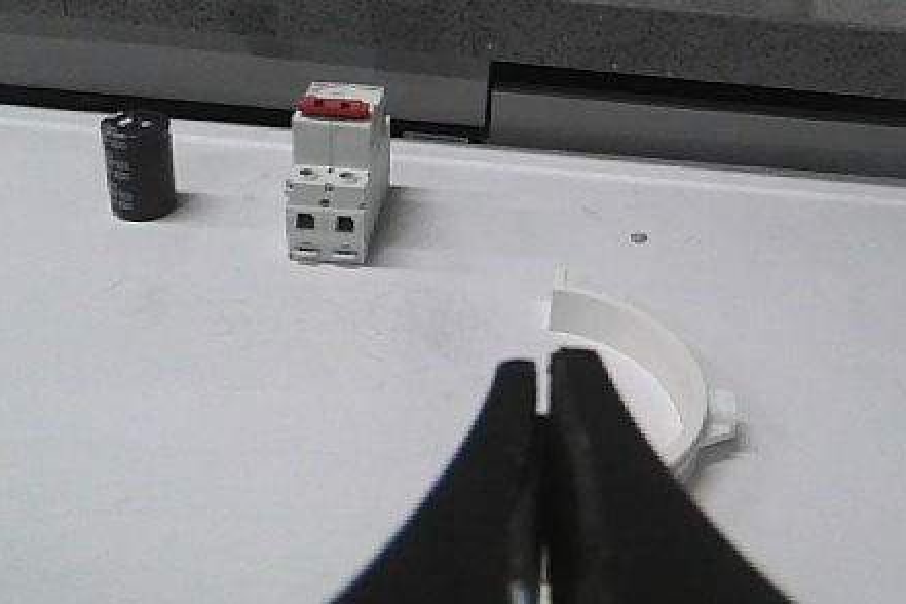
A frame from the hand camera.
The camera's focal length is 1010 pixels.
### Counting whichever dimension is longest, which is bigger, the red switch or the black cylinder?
the red switch

